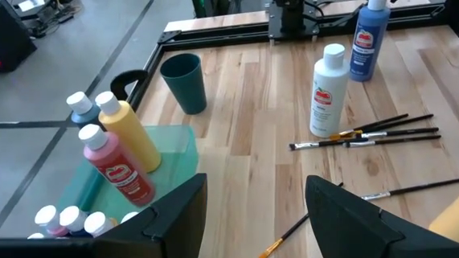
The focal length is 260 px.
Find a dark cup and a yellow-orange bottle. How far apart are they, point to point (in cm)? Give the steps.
Dark cup: pixel (182, 67), depth ≈ 53.6 cm
Yellow-orange bottle: pixel (119, 120), depth ≈ 37.6 cm
Gap in the image plane ≈ 13.8 cm
Depth gap = 53.6 - 37.6 = 16.0 cm
Distance = √(gap in the image plane² + depth gap²) = √(13.8² + 16.0²) = 21.1 cm
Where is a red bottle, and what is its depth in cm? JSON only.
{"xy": [108, 156], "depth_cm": 33.2}
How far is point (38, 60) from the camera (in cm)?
278.3
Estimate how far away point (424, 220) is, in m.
0.348
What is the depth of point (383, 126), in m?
0.454
